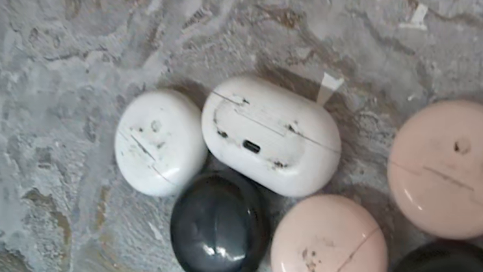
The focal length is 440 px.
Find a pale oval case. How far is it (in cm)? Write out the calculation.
Pixel: (271, 134)
Edge pixels: (205, 102), (336, 168)
Apparent size = sqrt((336 - 205)^2 + (168 - 102)^2) = 147 px
True size: about 6.5 cm
Distance = focal length * true size / apparent size = 440 * 6.5 / 147 = 19.5 cm
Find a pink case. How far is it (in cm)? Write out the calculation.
Pixel: (327, 256)
Edge pixels: (271, 260), (387, 260)
Apparent size = 387 - 271 = 116 px
True size: about 4.8 cm
Distance = focal length * true size / apparent size = 440 * 4.8 / 116 = 18.2 cm
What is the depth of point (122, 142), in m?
0.217
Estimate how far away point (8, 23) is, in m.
0.284
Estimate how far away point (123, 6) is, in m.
0.251
